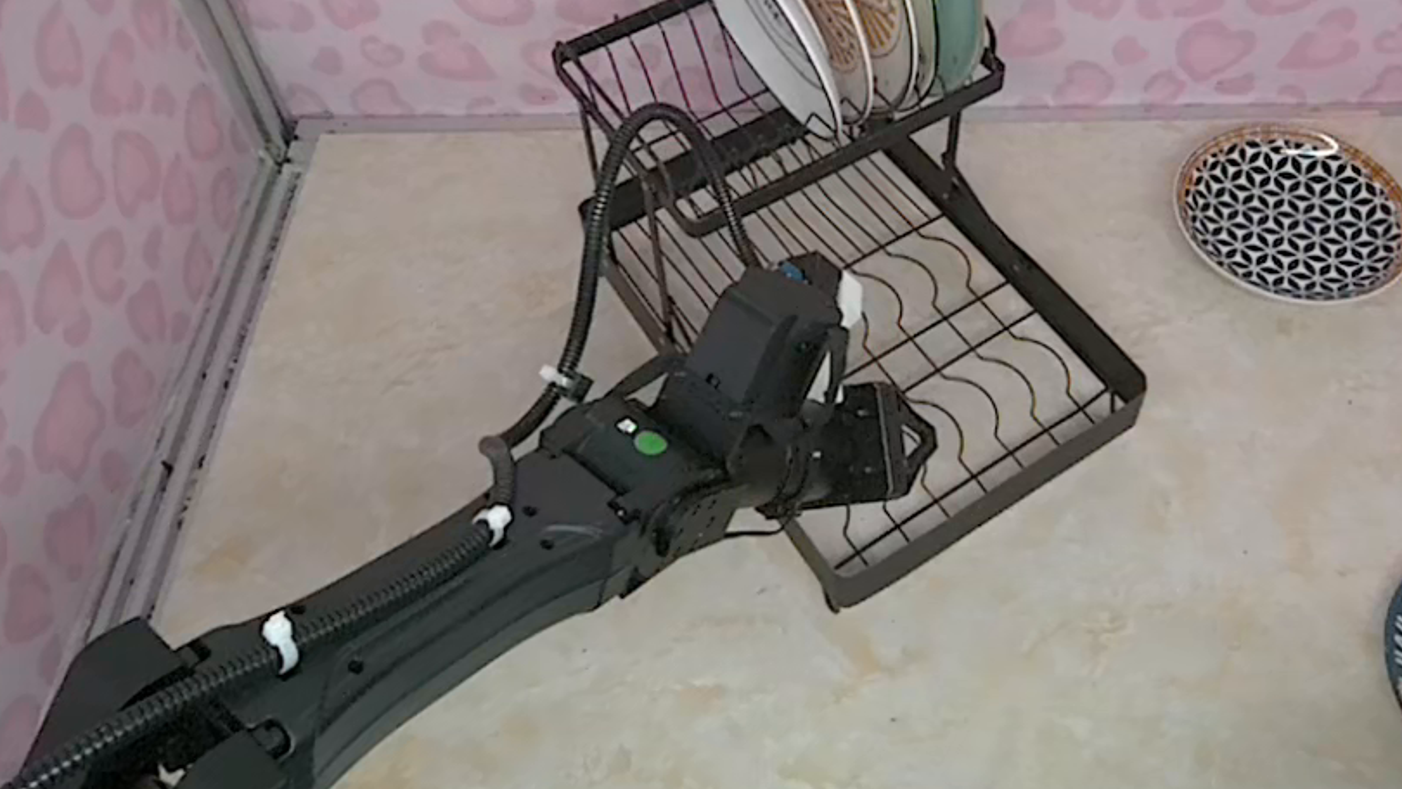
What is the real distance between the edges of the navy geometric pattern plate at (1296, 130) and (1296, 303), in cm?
17.3
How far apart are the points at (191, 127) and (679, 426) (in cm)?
71.5
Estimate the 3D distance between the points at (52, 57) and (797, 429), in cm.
65.2
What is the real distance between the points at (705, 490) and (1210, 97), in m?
0.823
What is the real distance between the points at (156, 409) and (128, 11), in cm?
32.9
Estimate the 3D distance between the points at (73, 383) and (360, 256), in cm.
24.6
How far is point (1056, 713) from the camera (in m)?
0.878
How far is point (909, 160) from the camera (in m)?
1.138
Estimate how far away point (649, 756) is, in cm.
86.2
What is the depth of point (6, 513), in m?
0.888
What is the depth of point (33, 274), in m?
0.931
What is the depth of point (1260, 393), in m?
1.040
